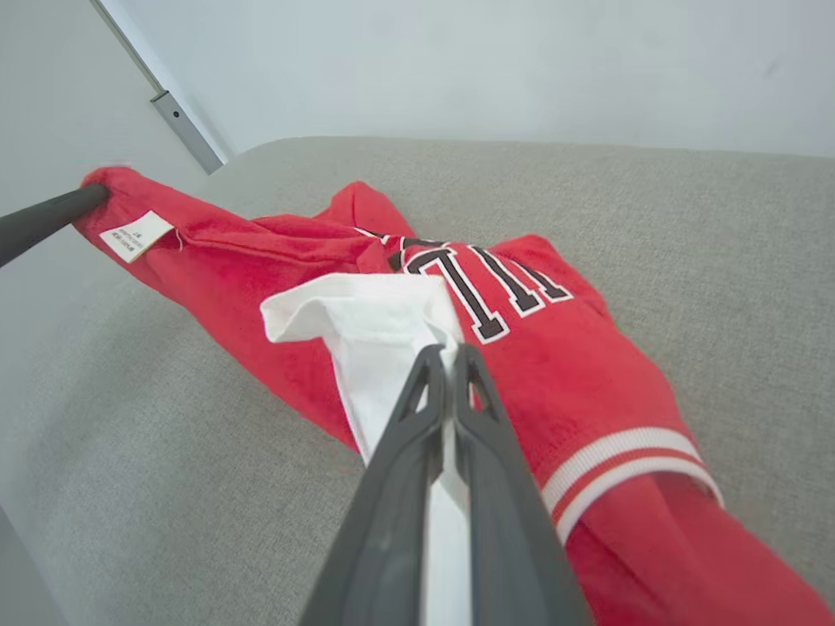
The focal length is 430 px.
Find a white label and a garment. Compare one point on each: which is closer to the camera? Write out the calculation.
White label: pixel (130, 240), depth ≈ 23.1 cm
Garment: pixel (575, 381), depth ≈ 12.7 cm
Comparison: 12.7 < 23.1
Closer to the camera: garment
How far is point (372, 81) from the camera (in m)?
0.607
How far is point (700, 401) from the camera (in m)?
0.180
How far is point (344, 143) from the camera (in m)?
0.478
